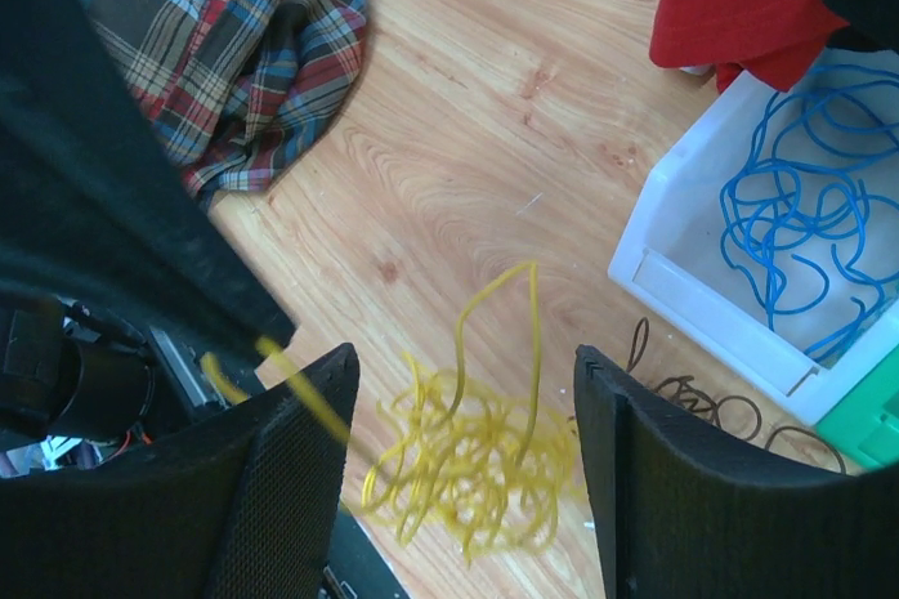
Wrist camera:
In the photo, the red cloth @ (754, 26) appears, relative to the plaid cloth @ (235, 52), more to the right.
toward the red cloth @ (754, 26), the camera-relative depth direction for the plaid cloth @ (235, 52): closer
